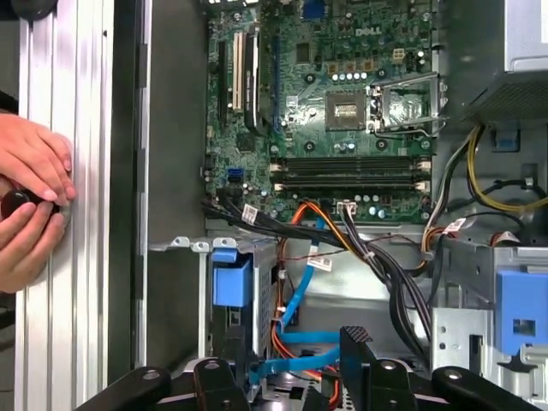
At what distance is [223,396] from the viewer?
3.65 inches

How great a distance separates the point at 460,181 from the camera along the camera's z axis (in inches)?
13.51

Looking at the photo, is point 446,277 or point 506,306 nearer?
point 506,306

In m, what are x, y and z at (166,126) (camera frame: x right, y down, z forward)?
(-0.089, -0.071, 0.286)

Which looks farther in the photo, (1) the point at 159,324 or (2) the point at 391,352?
(2) the point at 391,352

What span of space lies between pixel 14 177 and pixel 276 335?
36.8cm

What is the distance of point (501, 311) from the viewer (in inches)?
7.53

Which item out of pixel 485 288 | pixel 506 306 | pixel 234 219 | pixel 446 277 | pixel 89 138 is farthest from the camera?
pixel 89 138

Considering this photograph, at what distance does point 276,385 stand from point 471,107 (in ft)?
0.93

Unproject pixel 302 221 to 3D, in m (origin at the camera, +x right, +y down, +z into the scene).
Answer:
(0.031, 0.011, 0.350)

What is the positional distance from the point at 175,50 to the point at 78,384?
1.439 ft

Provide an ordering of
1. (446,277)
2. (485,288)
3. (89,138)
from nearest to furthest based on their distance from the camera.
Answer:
(485,288), (446,277), (89,138)

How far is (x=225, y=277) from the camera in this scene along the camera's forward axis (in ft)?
0.79

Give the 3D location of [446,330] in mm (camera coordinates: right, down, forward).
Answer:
(105, 72, 204)

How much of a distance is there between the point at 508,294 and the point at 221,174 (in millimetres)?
292

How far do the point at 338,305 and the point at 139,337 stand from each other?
21.9 cm

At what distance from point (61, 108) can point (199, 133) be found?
9.35 inches

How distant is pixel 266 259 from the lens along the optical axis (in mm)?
284

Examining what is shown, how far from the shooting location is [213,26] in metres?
0.40

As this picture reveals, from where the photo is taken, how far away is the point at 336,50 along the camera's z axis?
36.5 cm

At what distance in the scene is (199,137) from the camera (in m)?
0.37

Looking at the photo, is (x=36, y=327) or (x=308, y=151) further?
(x=36, y=327)

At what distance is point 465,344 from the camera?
0.661 feet
